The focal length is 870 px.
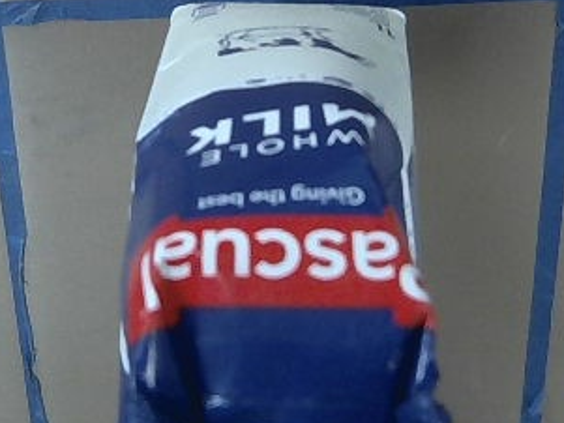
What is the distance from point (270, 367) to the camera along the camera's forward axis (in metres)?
0.135

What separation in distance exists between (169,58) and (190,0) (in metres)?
0.129

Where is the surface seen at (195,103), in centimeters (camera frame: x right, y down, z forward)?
(-1.8, -2.3, 18.4)

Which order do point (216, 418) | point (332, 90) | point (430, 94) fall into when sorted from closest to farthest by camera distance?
point (216, 418)
point (332, 90)
point (430, 94)

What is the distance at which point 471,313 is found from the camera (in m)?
0.414

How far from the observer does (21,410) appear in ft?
1.402

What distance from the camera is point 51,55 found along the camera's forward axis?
35.5 cm

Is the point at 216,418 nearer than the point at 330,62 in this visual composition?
Yes

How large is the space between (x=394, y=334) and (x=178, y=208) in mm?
42

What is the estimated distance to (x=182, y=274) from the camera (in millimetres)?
140

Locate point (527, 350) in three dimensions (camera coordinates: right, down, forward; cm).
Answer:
(11.4, 6.4, 42.3)

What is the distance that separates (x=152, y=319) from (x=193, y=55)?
99 mm

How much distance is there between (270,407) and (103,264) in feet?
0.895

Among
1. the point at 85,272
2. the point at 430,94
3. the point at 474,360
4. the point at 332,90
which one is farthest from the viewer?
the point at 474,360

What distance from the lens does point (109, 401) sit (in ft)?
1.401

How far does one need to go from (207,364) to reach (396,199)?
0.047m

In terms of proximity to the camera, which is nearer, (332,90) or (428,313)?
(428,313)

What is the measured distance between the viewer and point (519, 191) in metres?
0.390

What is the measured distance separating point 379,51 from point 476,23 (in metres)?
0.149

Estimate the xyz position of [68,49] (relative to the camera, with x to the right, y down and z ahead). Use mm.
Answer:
(-89, -68, 355)

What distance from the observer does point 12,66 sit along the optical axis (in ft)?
1.170

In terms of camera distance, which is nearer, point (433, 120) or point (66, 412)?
point (433, 120)

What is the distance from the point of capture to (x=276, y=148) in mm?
159
